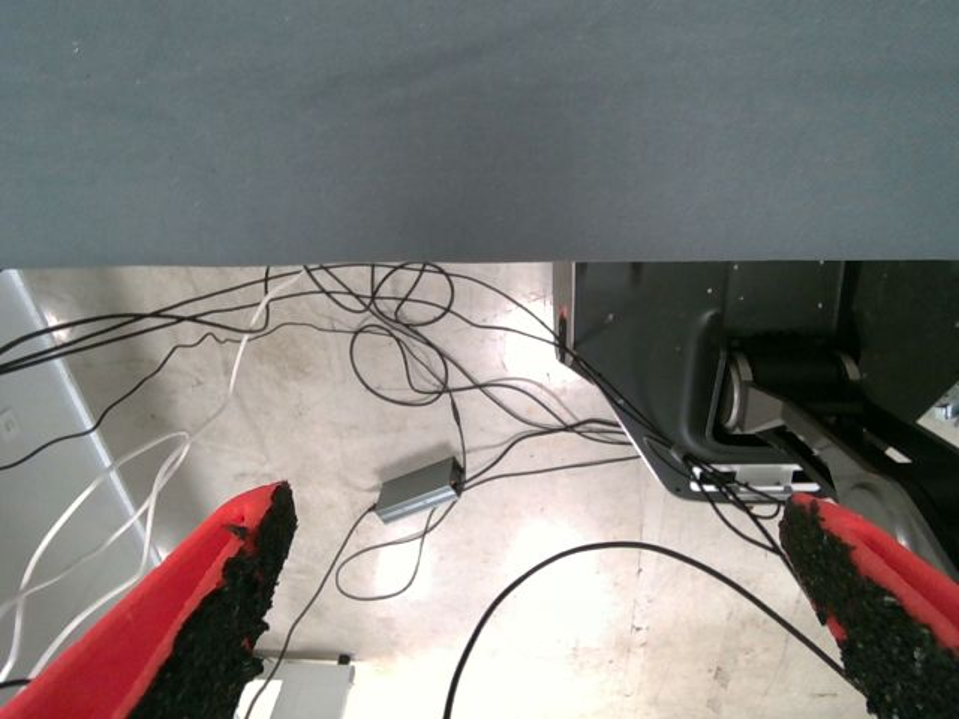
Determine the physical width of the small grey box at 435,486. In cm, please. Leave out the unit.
9.6

